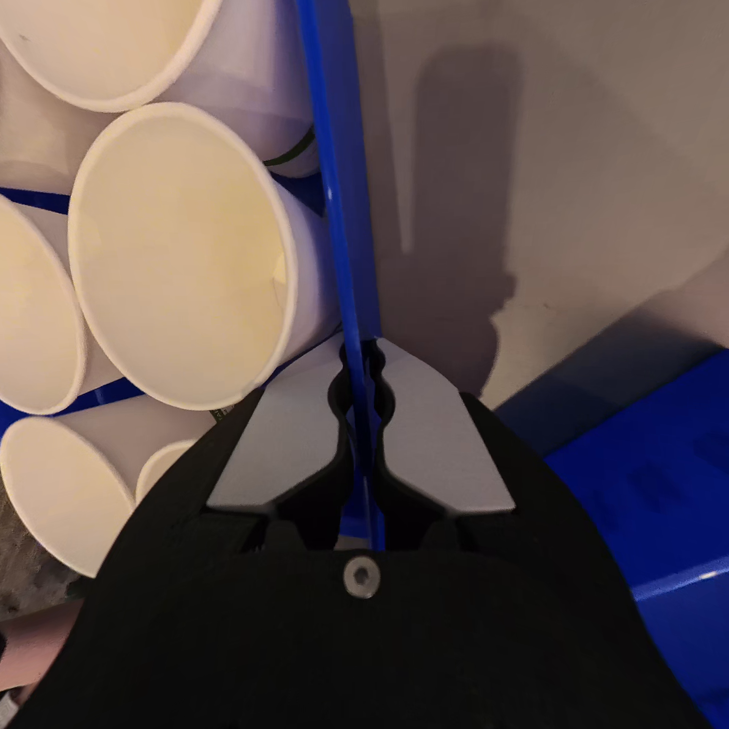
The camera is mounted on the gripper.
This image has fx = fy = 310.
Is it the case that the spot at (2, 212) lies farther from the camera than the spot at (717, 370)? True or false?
false

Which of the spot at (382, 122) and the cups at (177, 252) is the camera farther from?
Seen from the camera, of the spot at (382, 122) and the cups at (177, 252) the further one is the spot at (382, 122).

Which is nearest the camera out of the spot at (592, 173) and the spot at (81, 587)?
Looking at the spot at (592, 173) and the spot at (81, 587), what sits nearer the lens is the spot at (592, 173).

